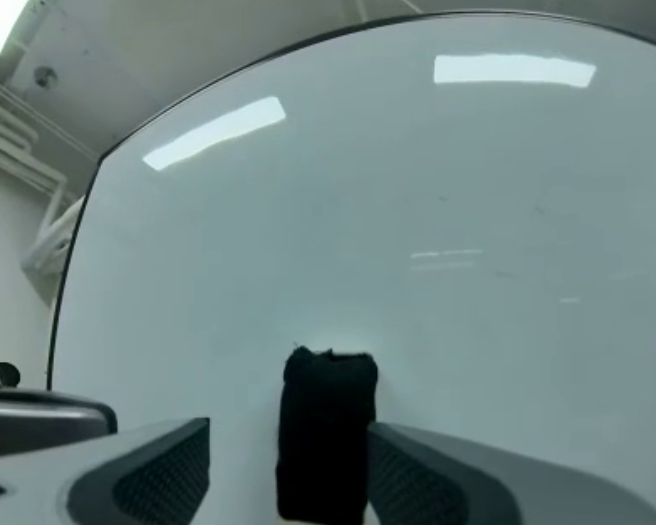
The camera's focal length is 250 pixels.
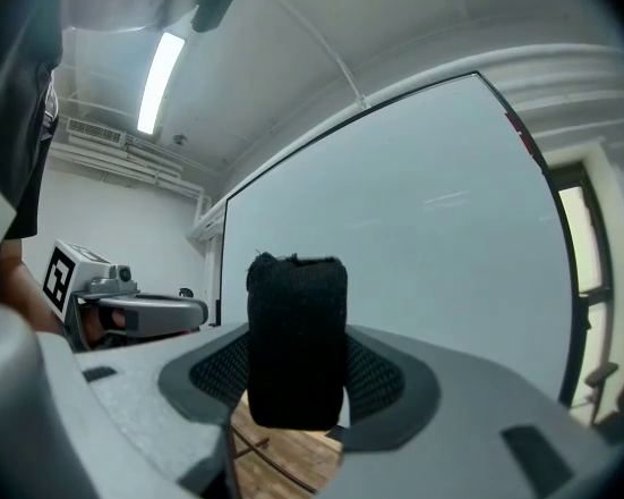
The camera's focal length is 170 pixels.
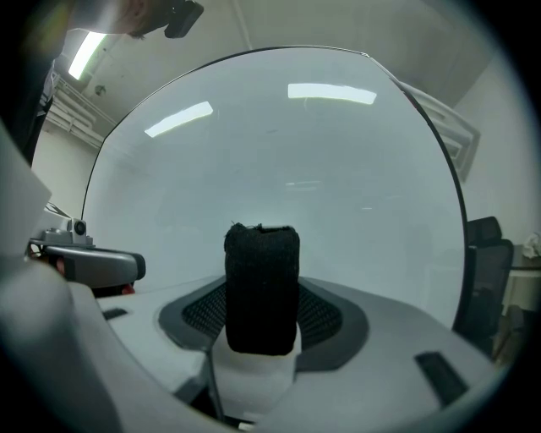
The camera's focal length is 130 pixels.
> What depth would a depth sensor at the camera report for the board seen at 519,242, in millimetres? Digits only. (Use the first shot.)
172
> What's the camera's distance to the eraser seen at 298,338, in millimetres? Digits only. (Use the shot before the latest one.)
96
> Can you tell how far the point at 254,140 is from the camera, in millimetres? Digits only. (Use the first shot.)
292
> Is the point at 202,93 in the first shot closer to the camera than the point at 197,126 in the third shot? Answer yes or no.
No
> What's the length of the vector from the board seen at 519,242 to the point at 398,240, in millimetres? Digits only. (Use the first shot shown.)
93
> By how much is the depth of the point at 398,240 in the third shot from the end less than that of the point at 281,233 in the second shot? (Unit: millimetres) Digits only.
416
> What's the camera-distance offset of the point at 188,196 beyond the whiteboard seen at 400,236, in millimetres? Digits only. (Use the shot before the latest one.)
2261
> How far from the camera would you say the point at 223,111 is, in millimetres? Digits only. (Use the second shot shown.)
1707
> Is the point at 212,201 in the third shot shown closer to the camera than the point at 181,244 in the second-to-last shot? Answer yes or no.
Yes
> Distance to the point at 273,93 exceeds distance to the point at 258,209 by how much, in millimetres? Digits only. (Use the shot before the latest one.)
839
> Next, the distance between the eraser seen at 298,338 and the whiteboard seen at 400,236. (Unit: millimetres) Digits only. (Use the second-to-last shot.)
357
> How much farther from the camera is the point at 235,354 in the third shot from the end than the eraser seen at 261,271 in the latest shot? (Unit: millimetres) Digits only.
107
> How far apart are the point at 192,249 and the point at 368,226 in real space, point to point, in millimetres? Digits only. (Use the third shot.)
210
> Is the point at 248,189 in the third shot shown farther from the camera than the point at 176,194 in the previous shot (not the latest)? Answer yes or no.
No
